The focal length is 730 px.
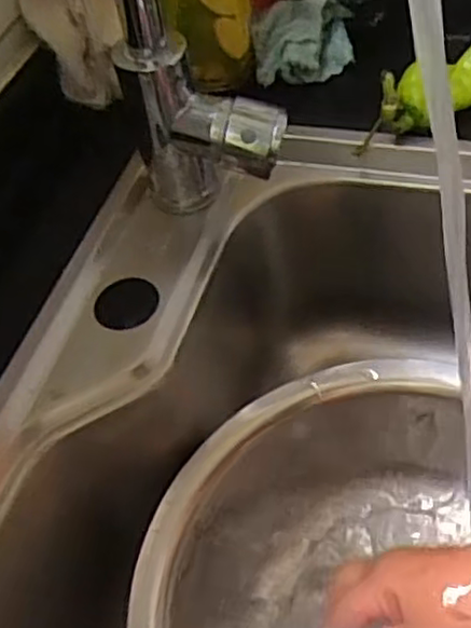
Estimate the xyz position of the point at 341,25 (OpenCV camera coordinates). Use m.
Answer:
(0.082, -0.224, 0.565)

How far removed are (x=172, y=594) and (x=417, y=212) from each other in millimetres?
301

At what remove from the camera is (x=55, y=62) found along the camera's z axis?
56.5 cm

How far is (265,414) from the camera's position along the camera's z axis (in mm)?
485

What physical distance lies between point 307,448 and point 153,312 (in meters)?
0.161

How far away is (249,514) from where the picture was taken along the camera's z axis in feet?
1.721

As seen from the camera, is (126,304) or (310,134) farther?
(310,134)

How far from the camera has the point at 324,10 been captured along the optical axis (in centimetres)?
56.2

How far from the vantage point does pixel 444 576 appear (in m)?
0.374

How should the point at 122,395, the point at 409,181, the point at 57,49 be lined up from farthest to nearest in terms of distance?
the point at 57,49 → the point at 409,181 → the point at 122,395

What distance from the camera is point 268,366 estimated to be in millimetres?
605

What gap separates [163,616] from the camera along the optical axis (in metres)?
0.417

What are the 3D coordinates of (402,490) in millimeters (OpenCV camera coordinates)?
(123, 130, 527)

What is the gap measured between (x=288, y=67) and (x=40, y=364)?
0.287 meters

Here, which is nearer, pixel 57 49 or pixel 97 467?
pixel 97 467

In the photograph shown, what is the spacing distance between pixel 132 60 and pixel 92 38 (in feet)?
0.439

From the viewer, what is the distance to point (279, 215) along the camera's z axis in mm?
536

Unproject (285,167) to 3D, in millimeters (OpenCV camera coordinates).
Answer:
(36, -105, 526)

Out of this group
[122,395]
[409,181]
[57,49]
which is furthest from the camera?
[57,49]

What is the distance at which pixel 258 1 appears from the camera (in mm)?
561

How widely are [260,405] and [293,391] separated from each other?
0.96 inches

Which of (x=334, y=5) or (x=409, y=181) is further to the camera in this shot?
(x=334, y=5)

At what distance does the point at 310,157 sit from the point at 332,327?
5.65 inches
